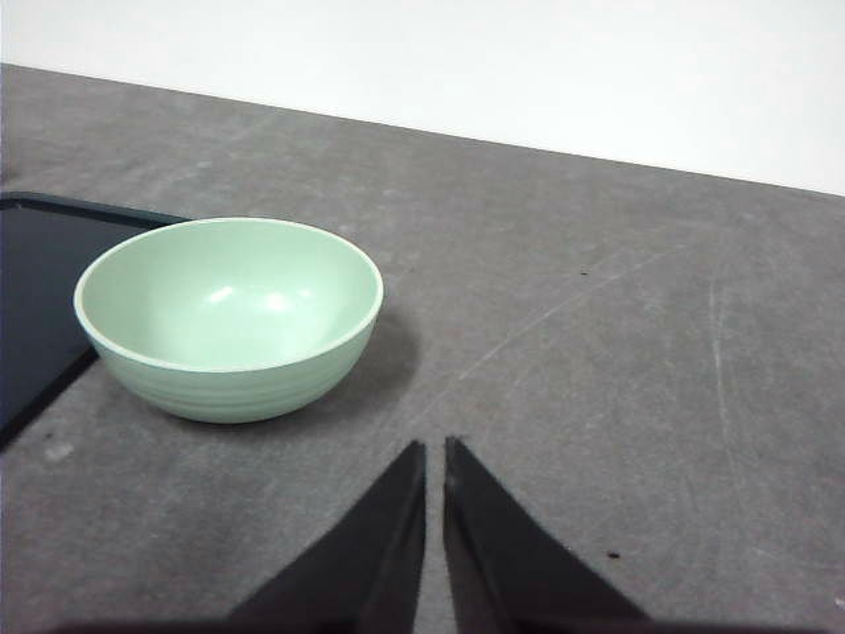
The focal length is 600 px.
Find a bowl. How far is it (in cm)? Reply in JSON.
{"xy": [227, 317], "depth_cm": 34.8}
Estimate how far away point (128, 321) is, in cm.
29.7
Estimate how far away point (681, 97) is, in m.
0.652
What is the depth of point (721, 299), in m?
0.448
